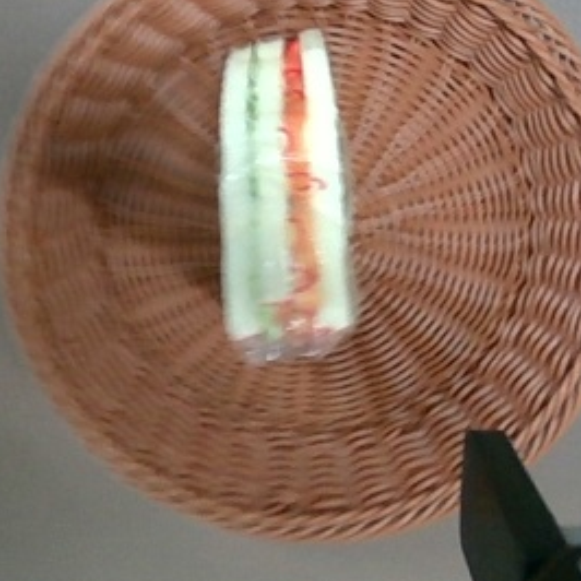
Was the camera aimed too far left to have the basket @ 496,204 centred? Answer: yes
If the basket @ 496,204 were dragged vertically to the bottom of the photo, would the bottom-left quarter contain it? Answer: no
